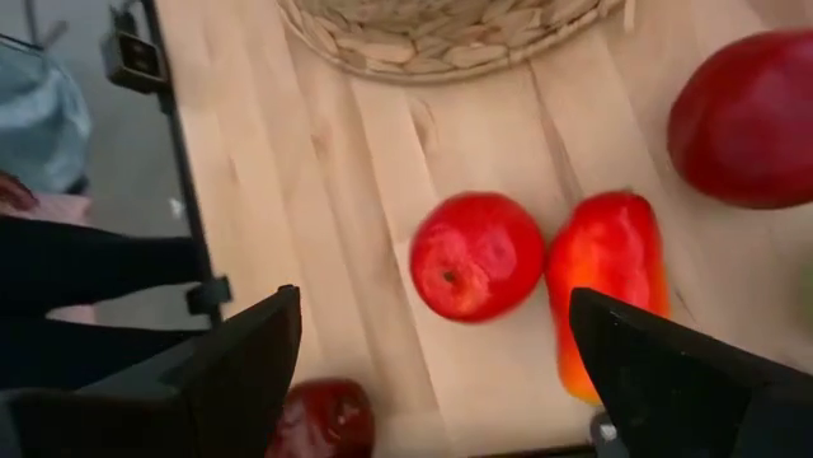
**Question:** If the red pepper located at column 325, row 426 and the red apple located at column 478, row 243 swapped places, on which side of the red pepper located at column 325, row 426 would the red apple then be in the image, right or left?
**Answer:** left

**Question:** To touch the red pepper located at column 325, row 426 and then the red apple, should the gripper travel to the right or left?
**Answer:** right

